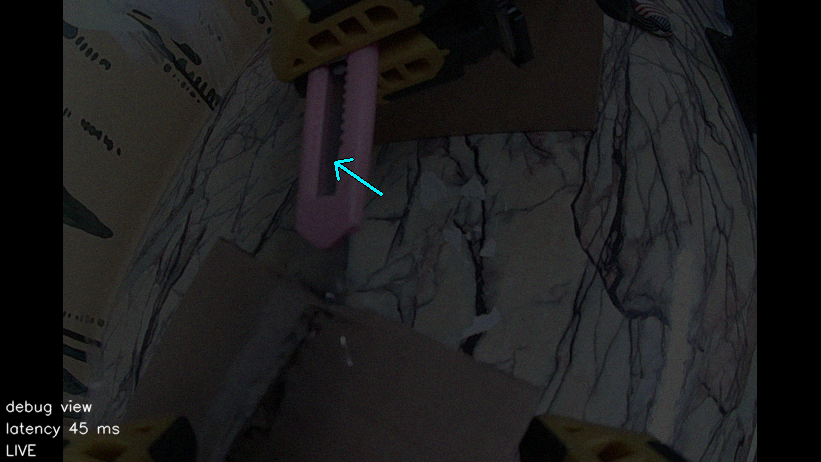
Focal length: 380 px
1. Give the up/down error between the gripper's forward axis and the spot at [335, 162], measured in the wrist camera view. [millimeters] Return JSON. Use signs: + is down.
{"down_mm": -52}
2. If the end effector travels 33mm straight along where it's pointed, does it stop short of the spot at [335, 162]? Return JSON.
{"value": true}
